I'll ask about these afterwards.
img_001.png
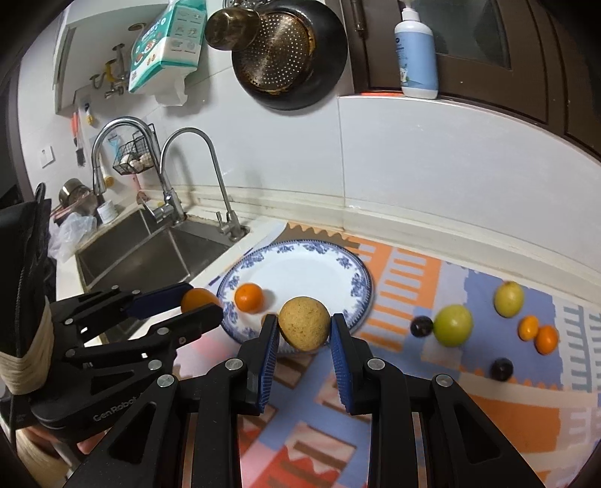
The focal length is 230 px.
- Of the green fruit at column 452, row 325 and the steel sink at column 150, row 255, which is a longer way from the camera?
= steel sink
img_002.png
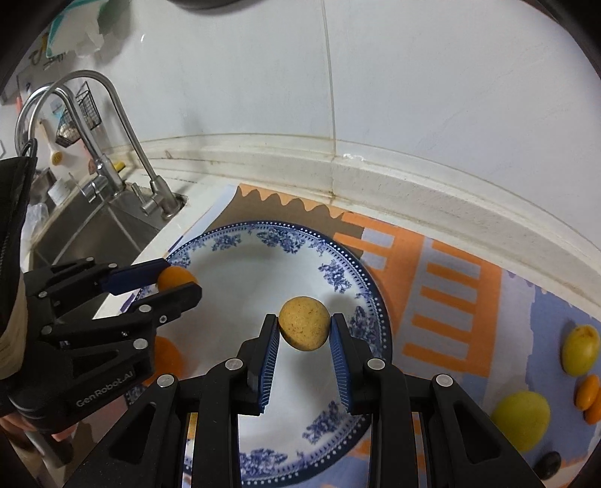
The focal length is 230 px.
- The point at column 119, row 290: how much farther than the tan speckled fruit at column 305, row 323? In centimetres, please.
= 2.2
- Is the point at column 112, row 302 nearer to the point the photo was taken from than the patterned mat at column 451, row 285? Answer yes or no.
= No
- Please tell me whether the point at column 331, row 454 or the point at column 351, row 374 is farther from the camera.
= point at column 331, row 454
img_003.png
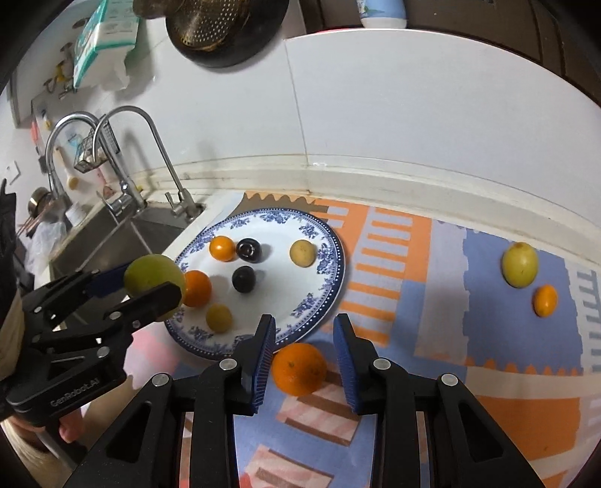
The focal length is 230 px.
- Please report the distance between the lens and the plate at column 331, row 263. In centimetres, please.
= 23.7
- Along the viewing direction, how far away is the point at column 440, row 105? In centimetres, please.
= 19.4
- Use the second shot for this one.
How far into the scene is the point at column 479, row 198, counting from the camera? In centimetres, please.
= 16.5
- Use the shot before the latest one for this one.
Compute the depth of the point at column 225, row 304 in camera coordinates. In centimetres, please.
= 17.6
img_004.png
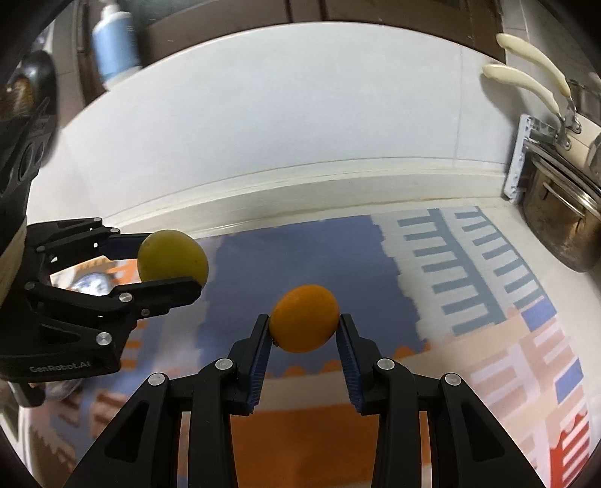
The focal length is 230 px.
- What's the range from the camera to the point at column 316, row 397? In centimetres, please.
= 14.2
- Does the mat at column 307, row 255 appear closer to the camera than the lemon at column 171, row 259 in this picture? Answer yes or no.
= No
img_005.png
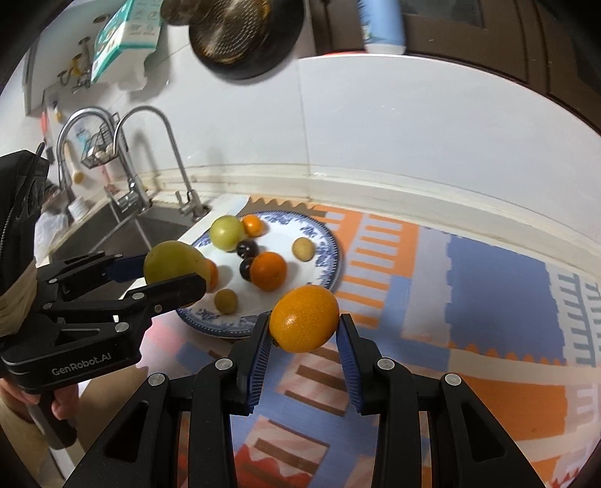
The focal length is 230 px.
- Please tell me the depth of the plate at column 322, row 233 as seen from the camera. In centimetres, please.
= 30.5
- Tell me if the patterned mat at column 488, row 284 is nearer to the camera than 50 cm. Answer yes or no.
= Yes
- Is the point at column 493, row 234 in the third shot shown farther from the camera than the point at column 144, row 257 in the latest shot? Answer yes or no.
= Yes
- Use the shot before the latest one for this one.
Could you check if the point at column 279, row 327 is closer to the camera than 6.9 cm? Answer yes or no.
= No
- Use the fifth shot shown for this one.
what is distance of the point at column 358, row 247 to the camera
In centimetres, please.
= 29.4
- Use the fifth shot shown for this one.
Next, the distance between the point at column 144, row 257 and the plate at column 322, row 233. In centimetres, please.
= 21.7
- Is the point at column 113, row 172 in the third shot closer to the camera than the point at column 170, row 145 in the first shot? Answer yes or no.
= No
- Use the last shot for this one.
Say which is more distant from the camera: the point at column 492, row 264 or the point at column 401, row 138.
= point at column 401, row 138
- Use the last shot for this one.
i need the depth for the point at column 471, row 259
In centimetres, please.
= 25.2
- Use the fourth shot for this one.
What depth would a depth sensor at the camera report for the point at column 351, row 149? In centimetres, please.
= 26.7
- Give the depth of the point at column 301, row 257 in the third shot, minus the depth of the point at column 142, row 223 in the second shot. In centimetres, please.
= -5.8
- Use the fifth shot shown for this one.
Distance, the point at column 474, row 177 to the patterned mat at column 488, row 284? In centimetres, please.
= 15.8
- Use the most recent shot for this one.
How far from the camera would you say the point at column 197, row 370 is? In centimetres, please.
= 18.9
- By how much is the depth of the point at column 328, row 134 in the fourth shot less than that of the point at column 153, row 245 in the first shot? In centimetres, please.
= 29.6
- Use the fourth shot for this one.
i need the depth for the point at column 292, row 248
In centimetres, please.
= 25.4
